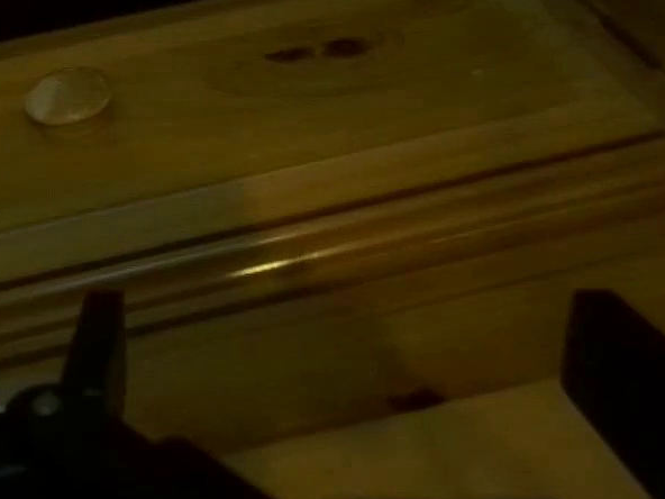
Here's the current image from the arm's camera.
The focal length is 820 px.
Q1. distance from the surface at (x=612, y=91) to the surface at (x=293, y=263) (inches)?
A1. 7.1 in.

Q2. Of the surface at (x=293, y=263) and the surface at (x=612, y=91), which sits deeper in the scene?
A2. The surface at (x=612, y=91).

Q3. Find the depth of the surface at (x=445, y=269). I need it in inches.
A3. 13.8 in.

